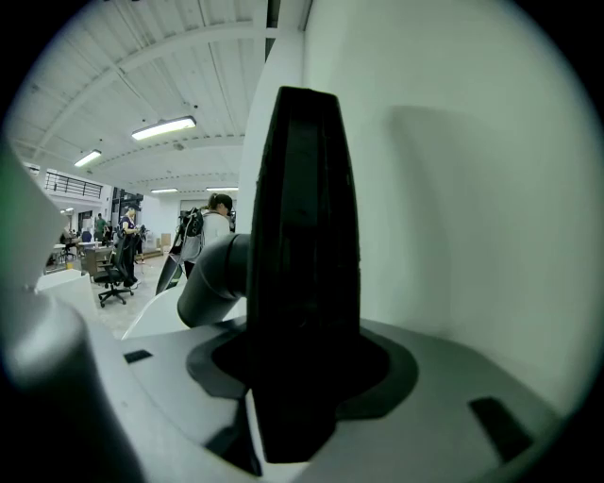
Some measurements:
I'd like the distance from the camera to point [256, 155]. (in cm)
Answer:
Roughly 42.3cm from the viewpoint.
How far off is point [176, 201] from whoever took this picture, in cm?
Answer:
About 496.9cm from the camera.
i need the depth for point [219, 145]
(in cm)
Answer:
209.9cm from the camera.
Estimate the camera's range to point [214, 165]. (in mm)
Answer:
Roughly 3138mm.
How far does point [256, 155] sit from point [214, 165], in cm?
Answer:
Somewhere around 387.5cm.
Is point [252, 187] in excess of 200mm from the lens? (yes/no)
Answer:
yes
